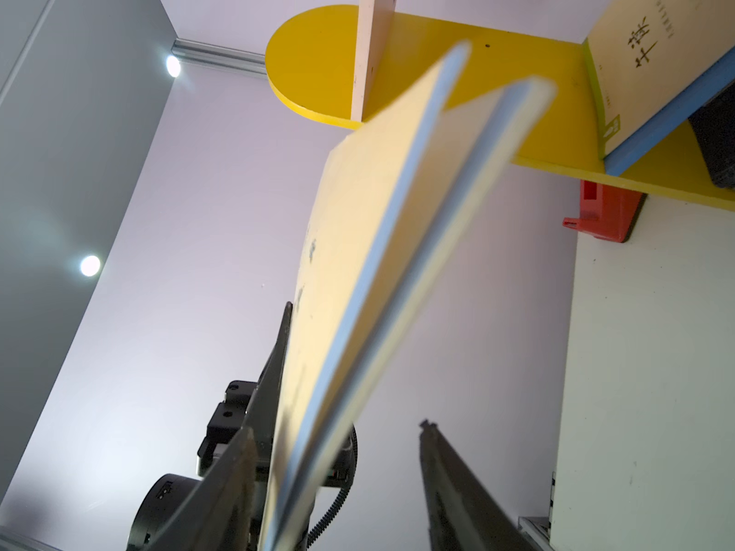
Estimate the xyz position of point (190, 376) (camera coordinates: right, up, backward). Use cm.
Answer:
(-36.2, -19.2, -59.6)

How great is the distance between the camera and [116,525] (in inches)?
21.18

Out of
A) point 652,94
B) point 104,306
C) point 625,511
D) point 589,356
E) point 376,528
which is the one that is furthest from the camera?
point 104,306

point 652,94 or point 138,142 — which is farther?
point 138,142

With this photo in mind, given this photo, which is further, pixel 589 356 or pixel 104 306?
pixel 104 306

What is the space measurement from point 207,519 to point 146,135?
0.871 meters

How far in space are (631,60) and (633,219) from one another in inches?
8.57

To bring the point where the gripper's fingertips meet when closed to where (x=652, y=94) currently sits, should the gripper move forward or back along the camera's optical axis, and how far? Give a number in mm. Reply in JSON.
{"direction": "forward", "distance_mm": 204}

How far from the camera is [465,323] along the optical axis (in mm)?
622

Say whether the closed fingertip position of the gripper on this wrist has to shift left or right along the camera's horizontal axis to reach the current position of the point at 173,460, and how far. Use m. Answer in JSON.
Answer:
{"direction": "left", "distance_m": 0.365}

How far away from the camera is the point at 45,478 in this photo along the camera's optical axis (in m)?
0.545

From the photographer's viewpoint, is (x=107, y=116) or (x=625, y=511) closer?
(x=625, y=511)

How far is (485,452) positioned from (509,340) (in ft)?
0.633

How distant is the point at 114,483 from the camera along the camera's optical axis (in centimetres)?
55.1

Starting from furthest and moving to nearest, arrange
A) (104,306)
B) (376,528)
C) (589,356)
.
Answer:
(104,306), (376,528), (589,356)

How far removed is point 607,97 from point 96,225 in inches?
34.35

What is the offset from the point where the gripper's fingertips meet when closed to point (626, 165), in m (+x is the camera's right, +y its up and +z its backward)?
(0.259, 0.148, -0.232)

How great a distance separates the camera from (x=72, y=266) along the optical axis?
566 millimetres

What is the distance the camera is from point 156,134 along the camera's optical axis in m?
0.698

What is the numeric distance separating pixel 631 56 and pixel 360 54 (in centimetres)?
27.2

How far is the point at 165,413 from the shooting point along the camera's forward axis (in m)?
0.580

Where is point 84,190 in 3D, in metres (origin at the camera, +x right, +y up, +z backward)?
(-0.574, 0.160, -0.561)

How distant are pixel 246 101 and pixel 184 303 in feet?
1.558

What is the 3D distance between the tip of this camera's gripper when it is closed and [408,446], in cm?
54.5

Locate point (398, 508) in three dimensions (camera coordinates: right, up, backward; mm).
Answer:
(51, -385, -562)

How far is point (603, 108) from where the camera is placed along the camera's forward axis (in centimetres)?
35.7

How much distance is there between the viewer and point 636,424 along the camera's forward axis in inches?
15.95
